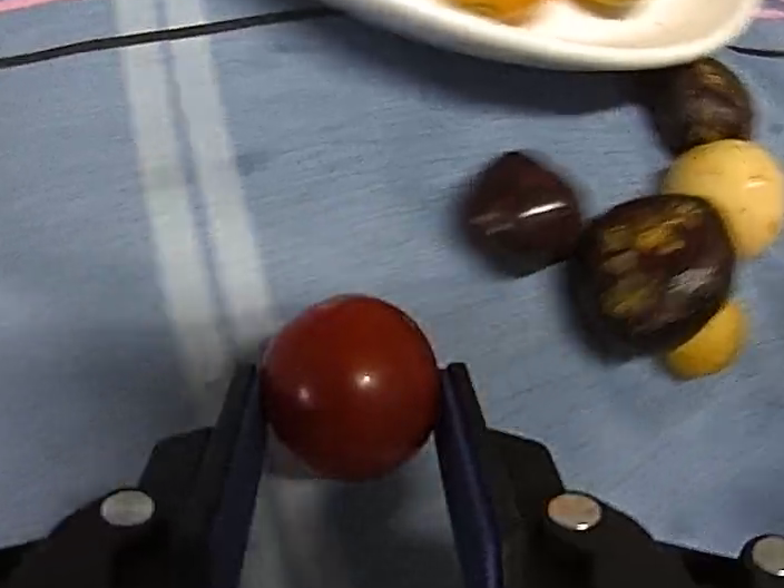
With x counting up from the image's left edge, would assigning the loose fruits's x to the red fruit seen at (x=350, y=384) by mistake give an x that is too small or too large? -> too large
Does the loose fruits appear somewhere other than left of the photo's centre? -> yes
